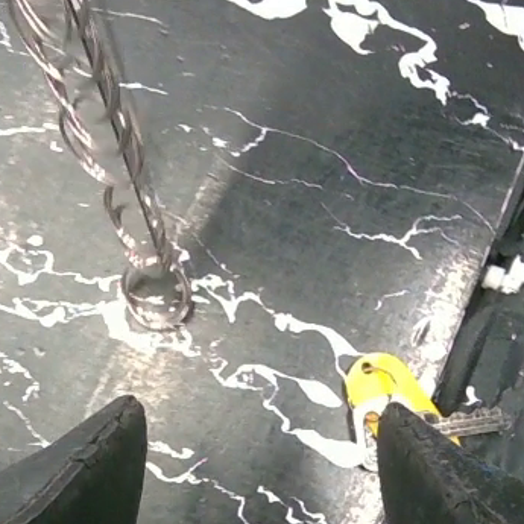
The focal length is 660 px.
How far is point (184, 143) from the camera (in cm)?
23.6
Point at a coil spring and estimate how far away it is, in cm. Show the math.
Pixel: (81, 55)
Edges: (72, 150), (136, 126)
Size in the image = √((136 − 72)² + (150 − 126)²) = 68 px
Physical size ≈ 2.4 cm
Distance from the camera = focal length × physical size ÷ size in the image = 660 × 2.4 ÷ 68 = 23.3 cm
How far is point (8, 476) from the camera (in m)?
0.098
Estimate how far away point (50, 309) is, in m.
0.221
